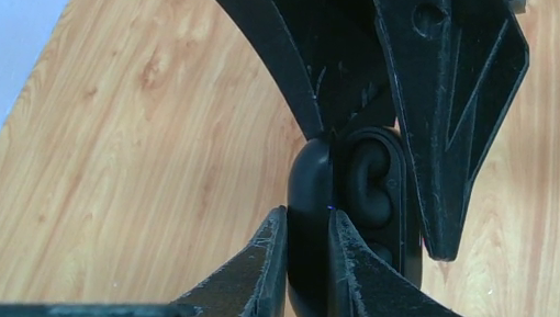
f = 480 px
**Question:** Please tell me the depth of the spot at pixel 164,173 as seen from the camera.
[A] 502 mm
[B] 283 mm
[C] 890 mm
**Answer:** A

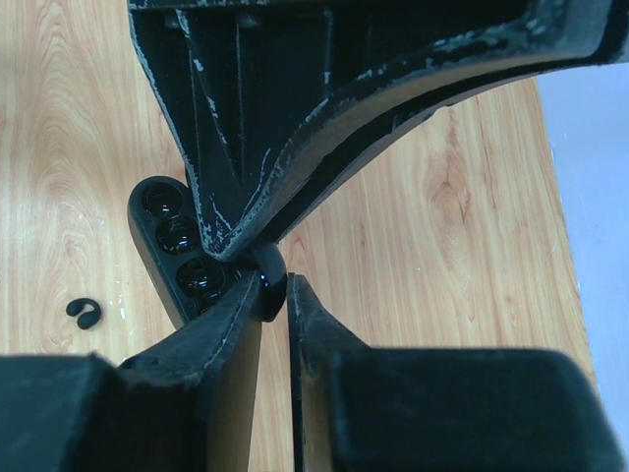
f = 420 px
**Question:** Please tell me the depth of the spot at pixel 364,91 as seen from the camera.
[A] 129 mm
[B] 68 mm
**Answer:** B

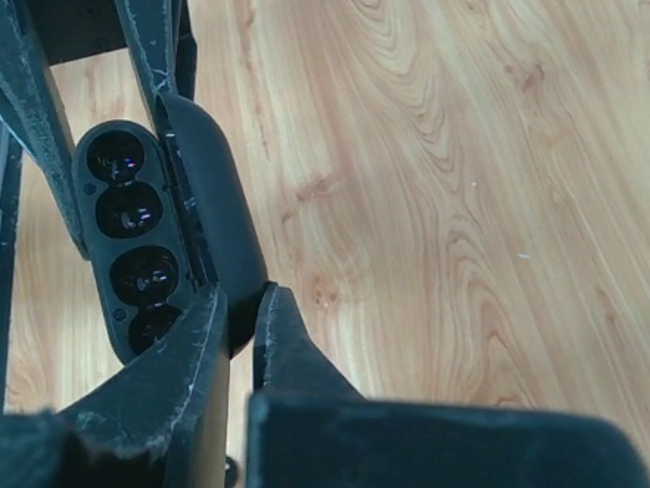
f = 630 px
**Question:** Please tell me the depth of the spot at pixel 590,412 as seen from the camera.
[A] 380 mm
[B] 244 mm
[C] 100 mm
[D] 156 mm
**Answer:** A

